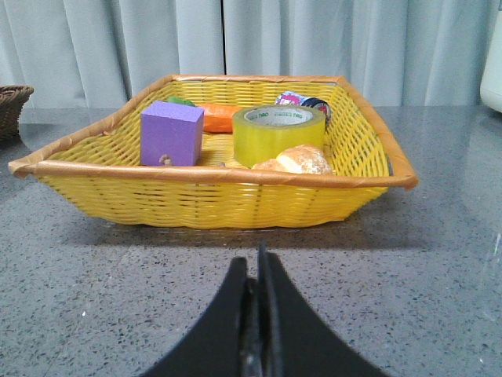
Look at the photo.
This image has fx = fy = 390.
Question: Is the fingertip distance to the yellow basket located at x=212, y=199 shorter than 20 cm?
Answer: yep

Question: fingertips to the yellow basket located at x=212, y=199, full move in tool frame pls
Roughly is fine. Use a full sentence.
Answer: It's 3 cm left, 4 cm down and 16 cm forward in the gripper's frame.

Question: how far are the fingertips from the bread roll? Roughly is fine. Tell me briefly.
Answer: I estimate 21 cm.

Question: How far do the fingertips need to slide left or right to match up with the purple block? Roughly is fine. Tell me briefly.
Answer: Best guess: 9 cm left.

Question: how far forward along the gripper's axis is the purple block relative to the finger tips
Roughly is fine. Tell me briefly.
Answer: 31 cm forward.

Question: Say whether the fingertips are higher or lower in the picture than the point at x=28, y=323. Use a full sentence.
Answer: In the picture, the fingertips appear higher than the point at x=28, y=323.

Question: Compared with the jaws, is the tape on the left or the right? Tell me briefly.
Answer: Right, as far as I can tell.

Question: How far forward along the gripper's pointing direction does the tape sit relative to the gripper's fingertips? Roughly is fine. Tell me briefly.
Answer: That'd be 30 cm.

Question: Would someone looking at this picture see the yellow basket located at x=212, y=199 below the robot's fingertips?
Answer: Nope.

